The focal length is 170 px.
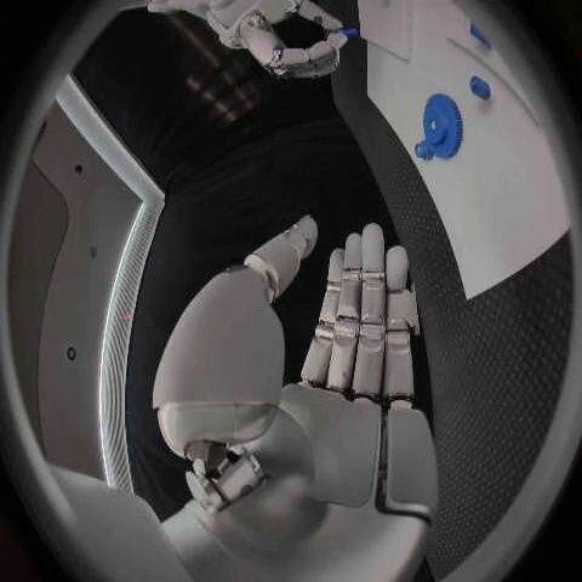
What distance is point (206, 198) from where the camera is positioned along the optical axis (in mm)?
1085

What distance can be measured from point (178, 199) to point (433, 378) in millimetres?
1911

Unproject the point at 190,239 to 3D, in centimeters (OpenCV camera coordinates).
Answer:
(-72.4, -29.4, 100.3)

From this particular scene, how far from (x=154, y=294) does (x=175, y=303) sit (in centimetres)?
35.7

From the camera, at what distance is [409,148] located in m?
0.184

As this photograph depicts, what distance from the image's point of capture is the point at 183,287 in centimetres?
90.2

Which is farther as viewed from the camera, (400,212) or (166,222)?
(166,222)

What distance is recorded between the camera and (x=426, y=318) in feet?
0.793

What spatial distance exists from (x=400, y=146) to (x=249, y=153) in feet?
3.790

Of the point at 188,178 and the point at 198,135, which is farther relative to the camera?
the point at 188,178

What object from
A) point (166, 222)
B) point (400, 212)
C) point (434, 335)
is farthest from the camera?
point (166, 222)

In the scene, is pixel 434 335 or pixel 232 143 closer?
pixel 434 335

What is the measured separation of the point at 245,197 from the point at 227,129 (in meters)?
0.628

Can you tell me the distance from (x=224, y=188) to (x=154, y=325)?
3.153 feet

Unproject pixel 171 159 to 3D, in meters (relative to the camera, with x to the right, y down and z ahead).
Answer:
(-1.128, -0.980, 1.073)

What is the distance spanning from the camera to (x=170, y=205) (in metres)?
1.298

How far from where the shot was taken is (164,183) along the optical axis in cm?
127.2

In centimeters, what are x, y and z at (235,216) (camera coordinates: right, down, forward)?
(-34.1, -35.6, 89.7)

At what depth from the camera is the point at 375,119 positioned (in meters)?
0.258

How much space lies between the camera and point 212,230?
940mm

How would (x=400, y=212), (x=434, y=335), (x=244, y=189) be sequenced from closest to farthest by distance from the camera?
(x=434, y=335)
(x=400, y=212)
(x=244, y=189)

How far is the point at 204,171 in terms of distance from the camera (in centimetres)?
122.8

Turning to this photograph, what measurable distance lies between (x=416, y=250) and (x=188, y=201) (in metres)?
1.572
